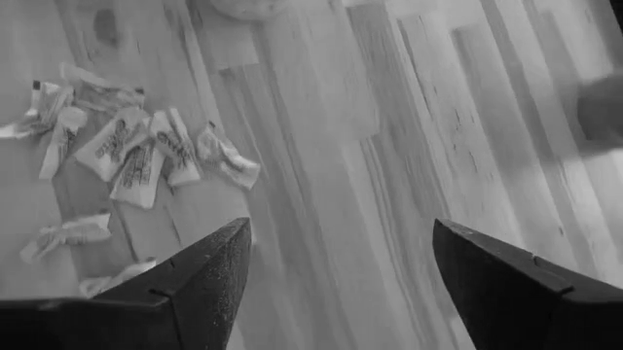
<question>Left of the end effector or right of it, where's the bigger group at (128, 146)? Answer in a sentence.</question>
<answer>With the gripper as reference, the bigger group at (128, 146) sits to the left.</answer>
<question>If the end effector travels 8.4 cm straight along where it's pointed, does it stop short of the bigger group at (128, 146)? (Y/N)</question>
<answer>Y</answer>
